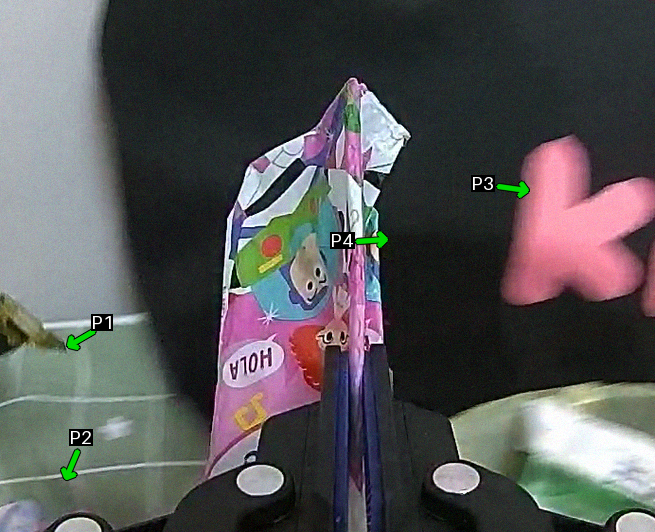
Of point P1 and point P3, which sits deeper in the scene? point P1
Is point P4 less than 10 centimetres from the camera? No
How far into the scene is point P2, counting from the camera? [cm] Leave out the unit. 28.7
